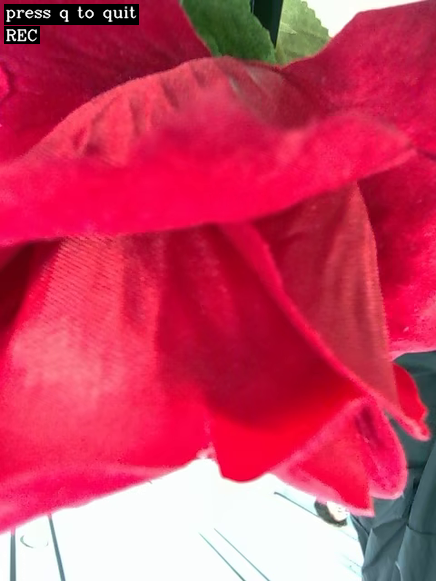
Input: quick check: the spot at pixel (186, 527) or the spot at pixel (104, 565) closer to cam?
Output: The spot at pixel (104, 565) is closer.
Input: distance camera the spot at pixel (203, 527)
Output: Estimated at 5.07 m.
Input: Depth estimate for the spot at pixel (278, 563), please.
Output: Looks like 4.40 m.
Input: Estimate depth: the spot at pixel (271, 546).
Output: That's 4.70 m.
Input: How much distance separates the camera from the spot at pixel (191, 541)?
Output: Roughly 4.61 m.
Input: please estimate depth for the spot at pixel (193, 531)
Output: Around 4.94 m.
